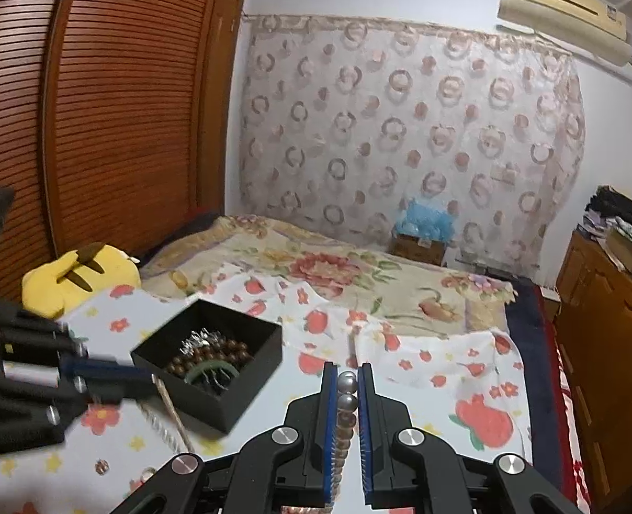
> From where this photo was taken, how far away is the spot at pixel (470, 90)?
1.627 metres
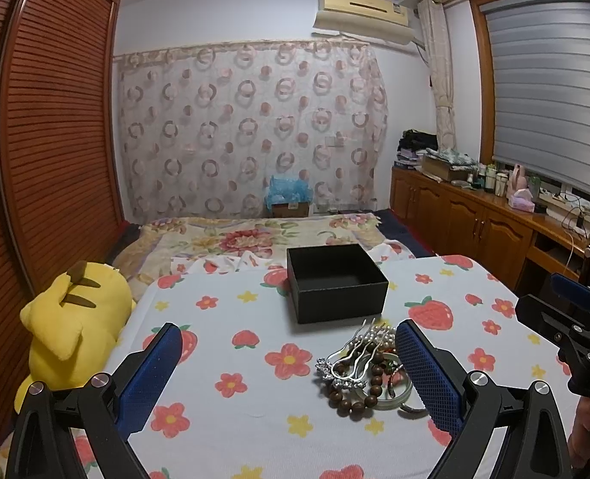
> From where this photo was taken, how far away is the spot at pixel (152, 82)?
1.666 metres
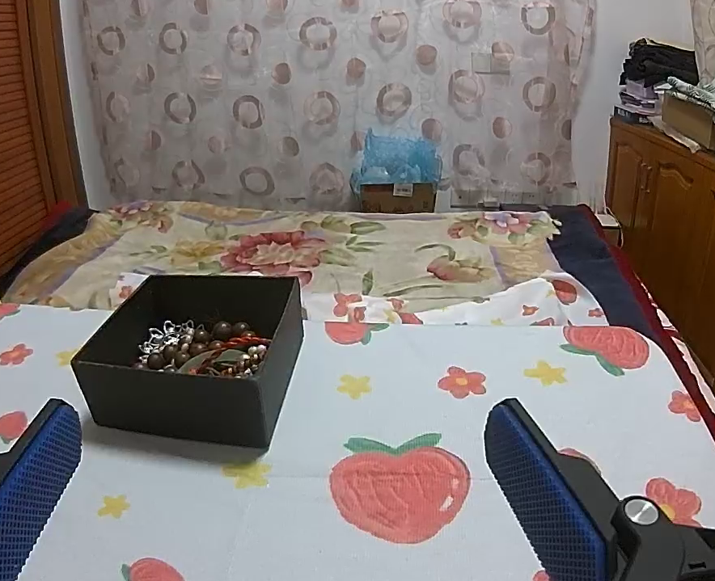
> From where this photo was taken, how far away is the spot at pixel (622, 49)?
1.810 metres
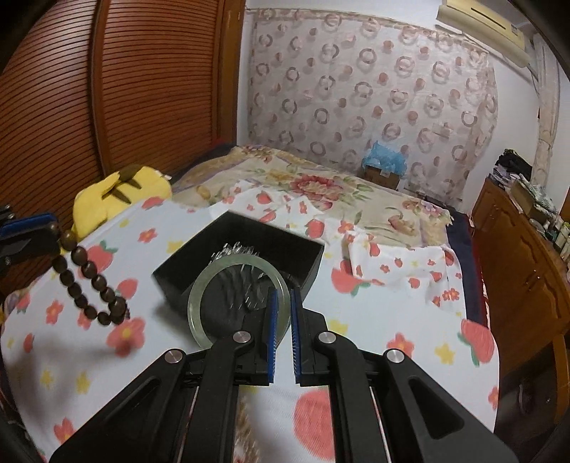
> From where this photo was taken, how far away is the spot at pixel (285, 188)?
1.065 metres
